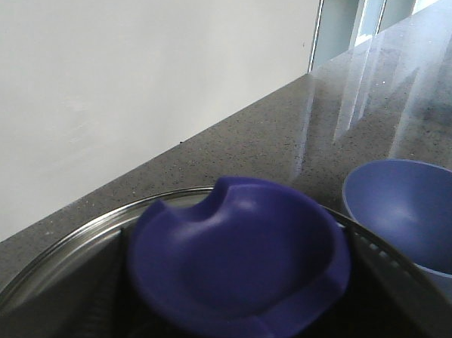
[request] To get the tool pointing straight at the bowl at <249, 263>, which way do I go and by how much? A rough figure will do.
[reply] right: 3 mm, down: 1 mm
